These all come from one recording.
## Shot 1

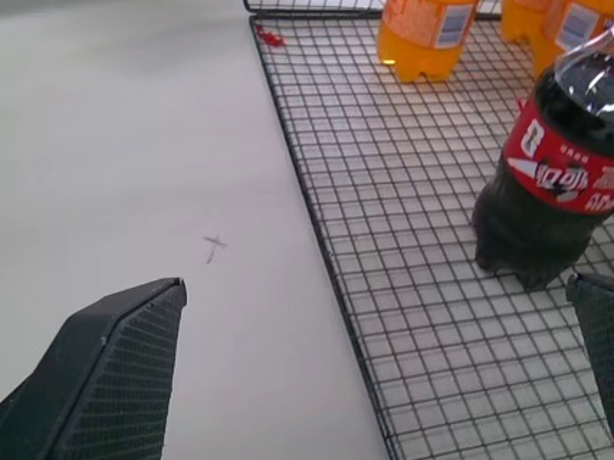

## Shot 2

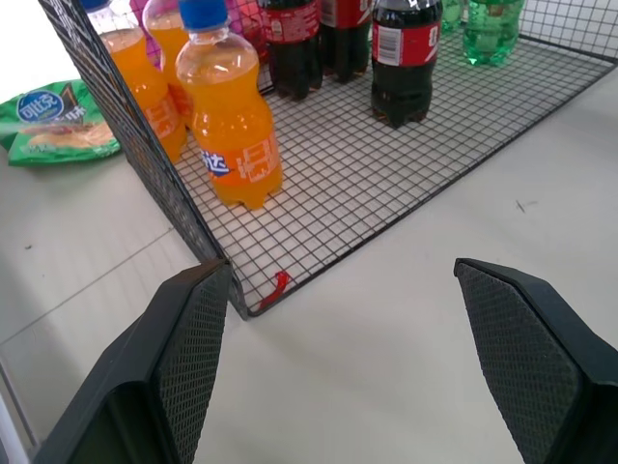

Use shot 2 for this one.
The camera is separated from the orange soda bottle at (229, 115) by 26.5 cm.
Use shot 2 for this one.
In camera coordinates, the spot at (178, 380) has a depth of 6.7 cm.
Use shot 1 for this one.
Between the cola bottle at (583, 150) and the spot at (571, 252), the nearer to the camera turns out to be the cola bottle at (583, 150).
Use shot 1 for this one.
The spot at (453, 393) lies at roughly 25.1 cm from the camera.
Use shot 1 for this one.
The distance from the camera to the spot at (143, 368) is 7.9 cm.
